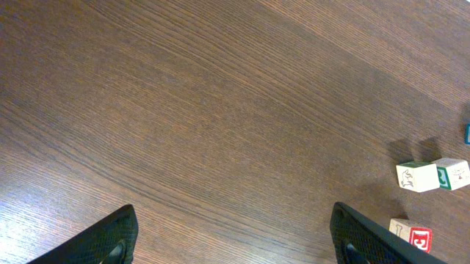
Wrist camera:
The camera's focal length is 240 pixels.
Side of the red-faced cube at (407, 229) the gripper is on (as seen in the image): left
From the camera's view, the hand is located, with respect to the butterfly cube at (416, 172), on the left.
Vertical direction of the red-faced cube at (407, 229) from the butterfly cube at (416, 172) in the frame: down
